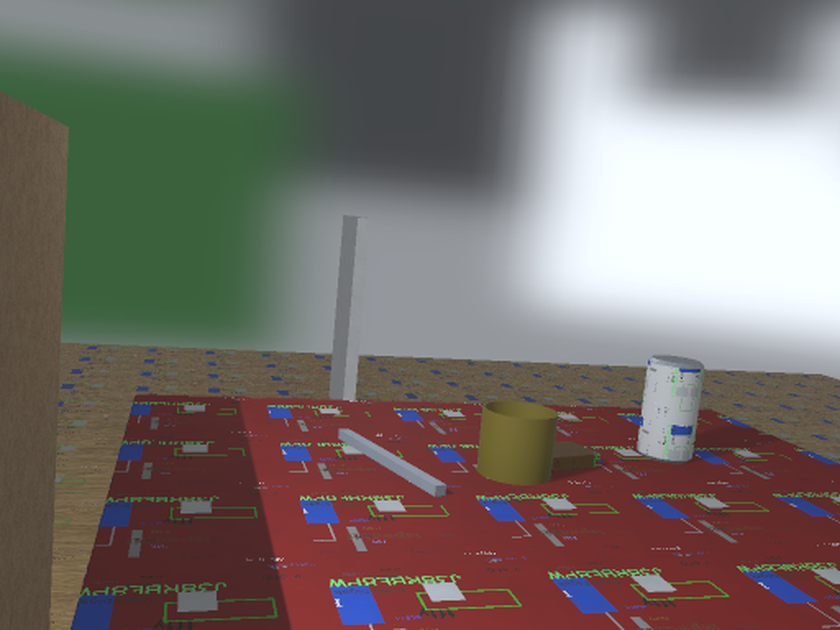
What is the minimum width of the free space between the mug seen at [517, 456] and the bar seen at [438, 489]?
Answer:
0.074 m
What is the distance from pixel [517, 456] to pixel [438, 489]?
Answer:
0.101 m
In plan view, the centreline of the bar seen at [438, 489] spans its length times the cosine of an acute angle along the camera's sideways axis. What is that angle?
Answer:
57 deg
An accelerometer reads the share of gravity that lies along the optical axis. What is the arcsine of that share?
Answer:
7 deg
